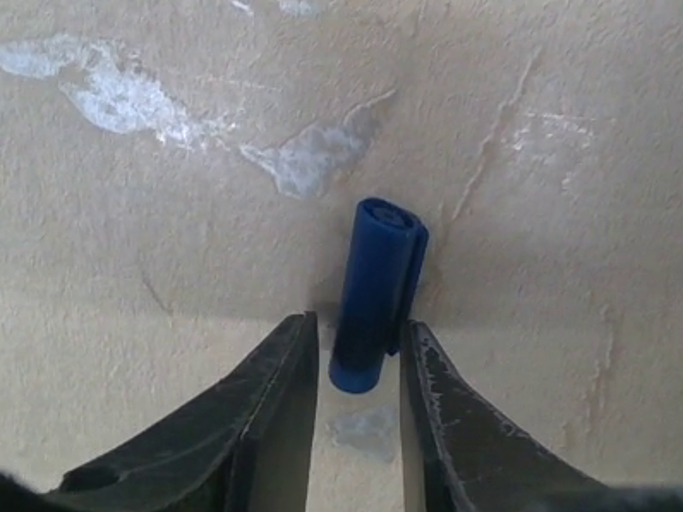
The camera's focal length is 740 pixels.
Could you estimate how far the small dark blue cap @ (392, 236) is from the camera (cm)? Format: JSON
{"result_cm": 13.7}
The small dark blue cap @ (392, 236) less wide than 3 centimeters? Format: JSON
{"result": true}
